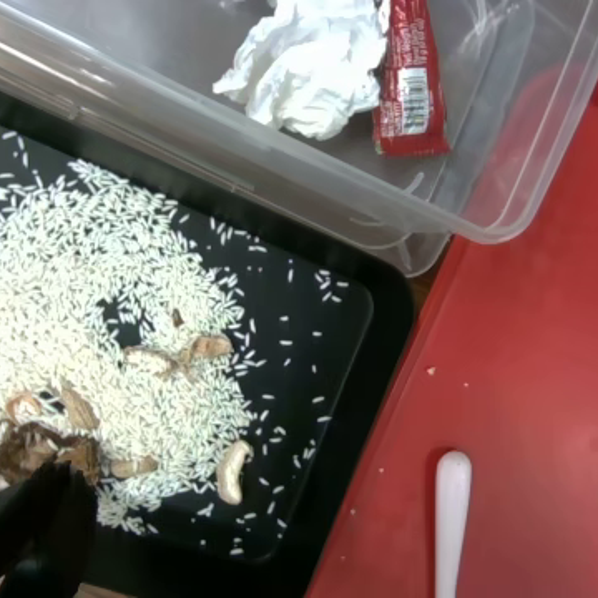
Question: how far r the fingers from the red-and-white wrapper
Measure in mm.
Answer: 229 mm

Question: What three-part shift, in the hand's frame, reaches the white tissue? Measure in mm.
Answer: Left by 24 mm / up by 55 mm / forward by 210 mm

